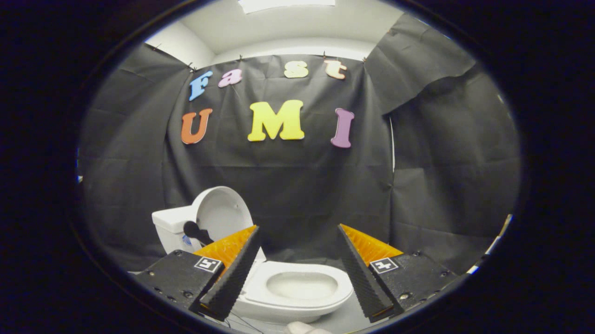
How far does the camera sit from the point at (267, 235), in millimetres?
1031 mm.
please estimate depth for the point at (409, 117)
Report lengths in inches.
27.0 in.
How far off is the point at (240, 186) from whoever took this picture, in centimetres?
99.1 cm.
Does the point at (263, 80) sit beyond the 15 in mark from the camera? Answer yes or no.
Yes.
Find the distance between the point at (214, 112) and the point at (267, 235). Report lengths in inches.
46.4 in.
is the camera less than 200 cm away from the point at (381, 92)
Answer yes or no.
Yes.
